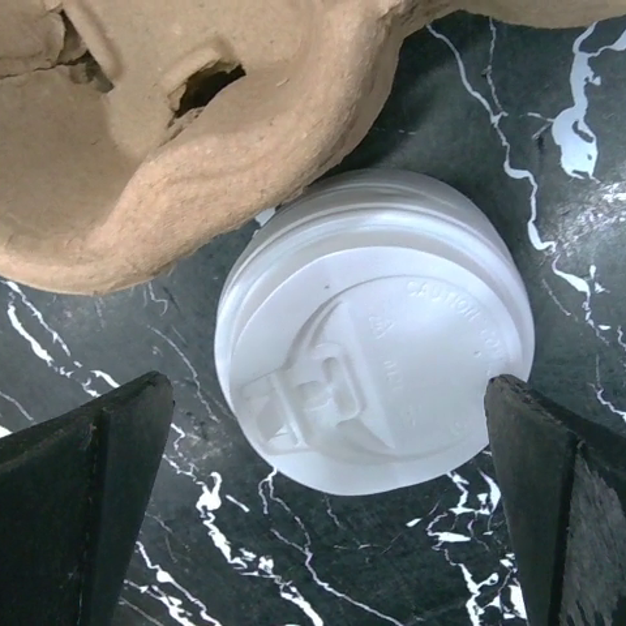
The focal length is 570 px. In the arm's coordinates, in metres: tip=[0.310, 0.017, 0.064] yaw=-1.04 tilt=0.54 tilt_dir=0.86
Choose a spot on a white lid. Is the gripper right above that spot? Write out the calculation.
White lid: pixel (374, 318)
Spot straight below the gripper: (324, 385)
Error right in the picture ≈ 0.013 m
Error up in the picture ≈ 0.020 m
Picture right, in the arm's axes = (cos(yaw), sin(yaw)) = (cos(-1.04), sin(-1.04)) = (0.506, -0.862)
Picture up, in the arm's axes = (-sin(yaw), cos(yaw)) = (0.862, 0.506)
Move = error right · picture right + error up · picture up = 0.013 · (0.506, -0.862) + 0.020 · (0.862, 0.506) = (0.024, -0.001) m
Goal = tip + move = (0.310, 0.017) + (0.024, -0.001) = (0.334, 0.016) m
Distance to move = √(0.024² + (-0.001)²) = 0.024 m
Lined up (within 0.02 m)? 0.024 ≥ 0.02, so no
